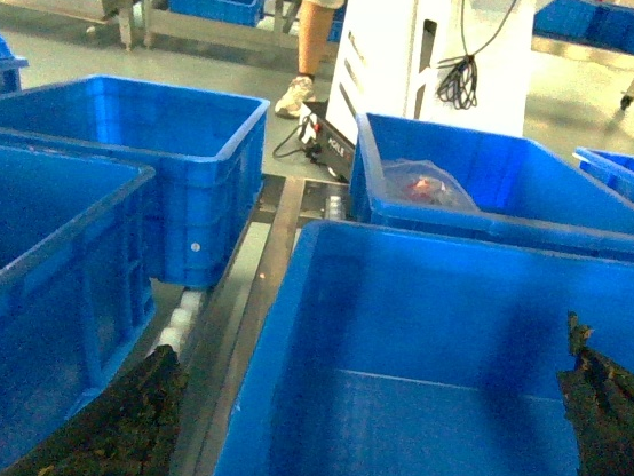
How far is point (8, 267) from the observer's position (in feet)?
0.914

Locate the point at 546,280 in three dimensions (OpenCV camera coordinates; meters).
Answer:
(0.200, 0.037, 0.390)

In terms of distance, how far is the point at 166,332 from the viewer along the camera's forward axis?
51.4 cm

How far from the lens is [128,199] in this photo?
0.430 metres

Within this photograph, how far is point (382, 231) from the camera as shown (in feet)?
1.274

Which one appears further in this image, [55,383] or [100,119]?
[100,119]

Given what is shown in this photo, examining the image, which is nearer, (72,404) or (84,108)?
(72,404)

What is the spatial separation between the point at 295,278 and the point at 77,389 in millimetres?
220

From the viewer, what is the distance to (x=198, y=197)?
530 mm

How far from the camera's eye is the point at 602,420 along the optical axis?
3.25 inches

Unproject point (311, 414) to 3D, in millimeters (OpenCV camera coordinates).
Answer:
(-4, 154, 393)

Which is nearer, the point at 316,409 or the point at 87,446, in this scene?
the point at 87,446

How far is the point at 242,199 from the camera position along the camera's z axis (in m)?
0.719

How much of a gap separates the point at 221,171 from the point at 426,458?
0.362 m

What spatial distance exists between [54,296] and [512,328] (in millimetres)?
376

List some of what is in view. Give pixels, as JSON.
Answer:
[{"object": "hanging black cable", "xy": [458, 80]}, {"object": "clear bag", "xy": [424, 188]}, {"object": "white machine", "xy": [433, 46]}]

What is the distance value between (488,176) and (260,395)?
826mm

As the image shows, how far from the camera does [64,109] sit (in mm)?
802
